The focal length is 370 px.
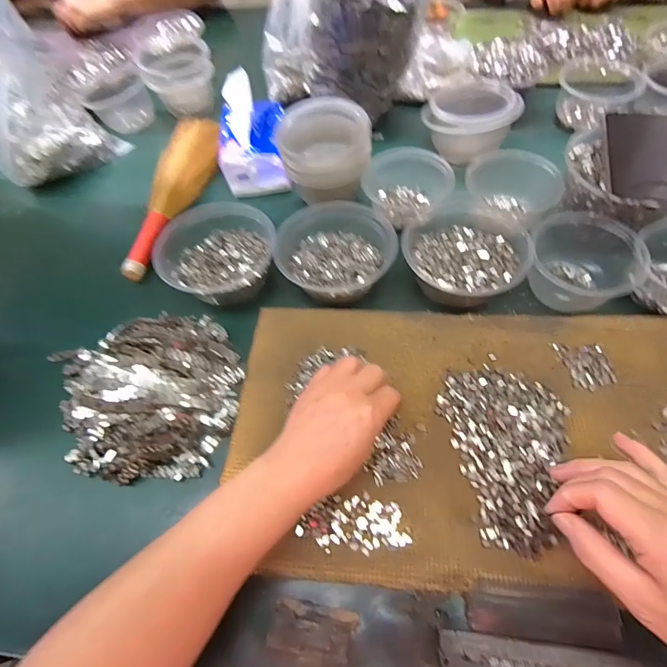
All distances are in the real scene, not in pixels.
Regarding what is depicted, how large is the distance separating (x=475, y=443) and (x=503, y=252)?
21.8 centimetres

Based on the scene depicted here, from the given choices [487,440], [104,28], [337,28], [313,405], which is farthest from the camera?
[104,28]

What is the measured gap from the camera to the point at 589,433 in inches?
12.88

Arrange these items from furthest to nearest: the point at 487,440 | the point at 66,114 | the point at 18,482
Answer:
the point at 66,114, the point at 18,482, the point at 487,440

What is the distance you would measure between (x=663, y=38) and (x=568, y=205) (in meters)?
0.416

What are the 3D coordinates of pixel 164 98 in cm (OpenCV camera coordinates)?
(-28.0, -39.4, 64.6)

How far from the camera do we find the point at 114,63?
0.776 m

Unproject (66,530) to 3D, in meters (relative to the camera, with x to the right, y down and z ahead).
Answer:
(-0.236, 0.176, 0.333)

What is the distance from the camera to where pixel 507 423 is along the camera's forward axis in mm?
332

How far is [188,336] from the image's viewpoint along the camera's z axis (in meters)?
0.409

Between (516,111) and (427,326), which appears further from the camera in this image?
(516,111)

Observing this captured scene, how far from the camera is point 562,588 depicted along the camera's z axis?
270 millimetres

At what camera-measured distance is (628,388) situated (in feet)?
1.136

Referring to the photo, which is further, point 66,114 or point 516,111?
point 66,114

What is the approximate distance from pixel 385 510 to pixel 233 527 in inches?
5.22

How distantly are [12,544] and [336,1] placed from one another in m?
0.665

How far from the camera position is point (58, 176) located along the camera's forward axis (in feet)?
1.968

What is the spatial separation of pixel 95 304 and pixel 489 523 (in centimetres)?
66.9

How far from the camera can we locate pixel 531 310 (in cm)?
41.5

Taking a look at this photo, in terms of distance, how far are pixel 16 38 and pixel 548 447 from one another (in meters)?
0.842

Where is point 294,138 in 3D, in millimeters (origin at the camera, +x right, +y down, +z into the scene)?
(-48, -248, 481)

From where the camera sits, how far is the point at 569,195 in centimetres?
43.3

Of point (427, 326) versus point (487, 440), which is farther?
point (427, 326)
